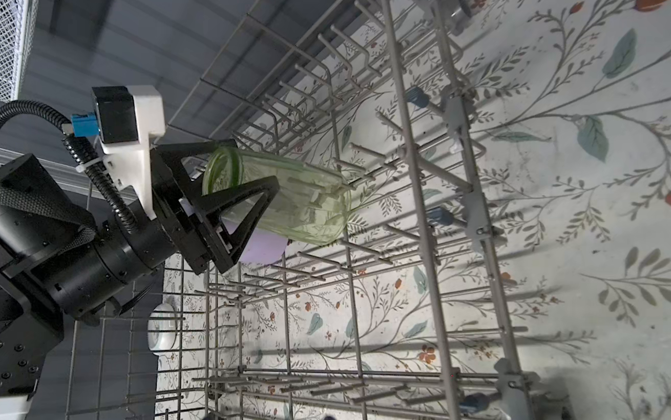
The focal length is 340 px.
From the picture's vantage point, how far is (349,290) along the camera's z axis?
1.349 ft

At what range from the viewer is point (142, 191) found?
24.5cm

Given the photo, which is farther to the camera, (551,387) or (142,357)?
(142,357)

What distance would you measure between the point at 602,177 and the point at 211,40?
1.616 ft

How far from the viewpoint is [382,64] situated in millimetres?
449

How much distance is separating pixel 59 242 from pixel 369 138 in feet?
1.122

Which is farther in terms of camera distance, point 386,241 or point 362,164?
point 362,164

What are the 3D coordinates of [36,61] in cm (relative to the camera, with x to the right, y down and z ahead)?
(-48.1, -22.6, 48.9)

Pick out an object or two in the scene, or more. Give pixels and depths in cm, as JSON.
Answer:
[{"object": "tines", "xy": [371, 152], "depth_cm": 42.7}]

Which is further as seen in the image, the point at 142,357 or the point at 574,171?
the point at 142,357

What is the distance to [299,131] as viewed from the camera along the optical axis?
53.5 cm

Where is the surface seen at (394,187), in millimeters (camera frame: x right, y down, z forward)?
(59, -21, 400)

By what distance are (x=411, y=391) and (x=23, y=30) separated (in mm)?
511

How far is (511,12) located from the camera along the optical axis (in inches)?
14.06

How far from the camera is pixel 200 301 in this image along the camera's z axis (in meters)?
0.666

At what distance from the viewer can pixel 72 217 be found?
0.232 meters

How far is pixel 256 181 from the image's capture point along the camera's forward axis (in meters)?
0.289
